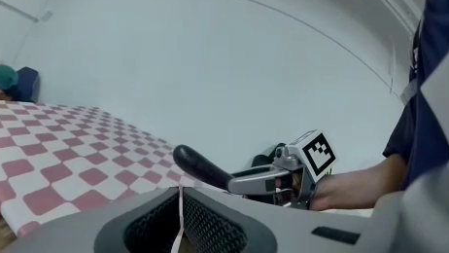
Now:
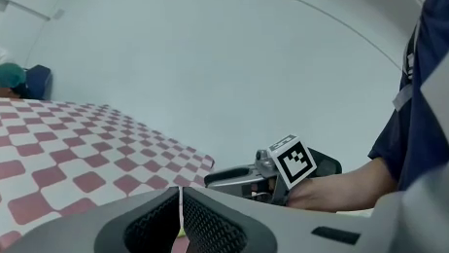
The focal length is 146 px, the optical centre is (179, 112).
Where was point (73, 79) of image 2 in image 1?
[62, 82]
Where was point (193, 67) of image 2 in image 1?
[181, 72]
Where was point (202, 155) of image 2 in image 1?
hidden
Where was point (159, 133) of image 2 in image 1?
[149, 134]
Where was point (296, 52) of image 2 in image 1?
[275, 58]
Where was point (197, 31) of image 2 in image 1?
[185, 38]
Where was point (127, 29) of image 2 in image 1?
[117, 34]
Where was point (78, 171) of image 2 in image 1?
[81, 168]
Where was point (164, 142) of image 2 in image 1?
[154, 142]
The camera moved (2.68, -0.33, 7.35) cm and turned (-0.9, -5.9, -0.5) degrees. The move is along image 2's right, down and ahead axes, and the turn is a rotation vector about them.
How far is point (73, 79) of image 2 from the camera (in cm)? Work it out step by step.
Match in image 1: (62, 82)
Lens distortion: too large to triangulate
Estimated depth ≈ 140.4 cm
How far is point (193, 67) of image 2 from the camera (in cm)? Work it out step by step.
Match in image 1: (181, 72)
Lens distortion: small
Without the rotation = (181, 72) rotated by (0.9, 5.9, 0.5) degrees = (197, 69)
Parallax in x = 197 − 193 = 4 px, too small to triangulate
Estimated depth ≈ 102.6 cm
